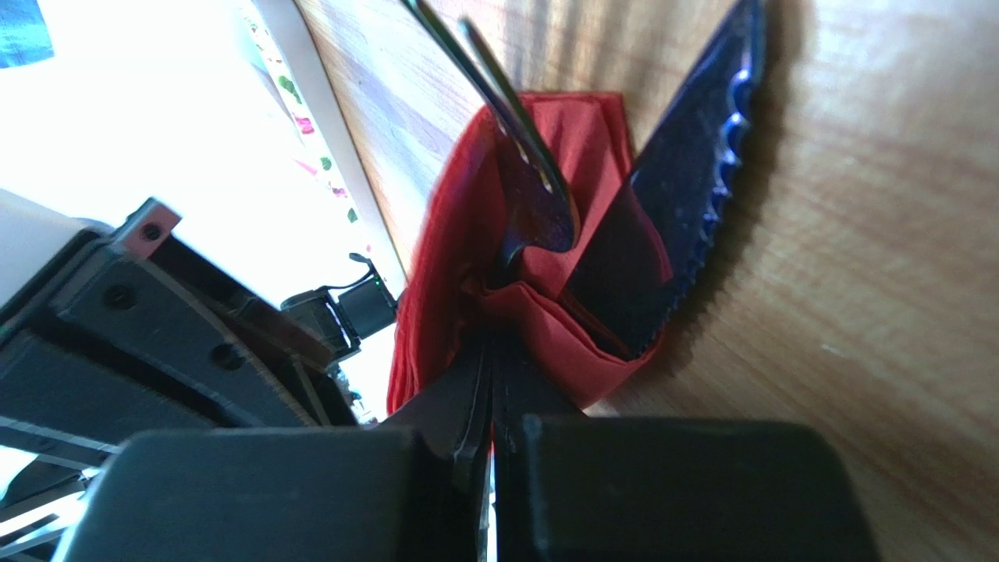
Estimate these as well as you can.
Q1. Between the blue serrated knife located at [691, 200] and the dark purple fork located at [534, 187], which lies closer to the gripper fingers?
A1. dark purple fork

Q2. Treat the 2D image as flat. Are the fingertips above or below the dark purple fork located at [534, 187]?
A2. below

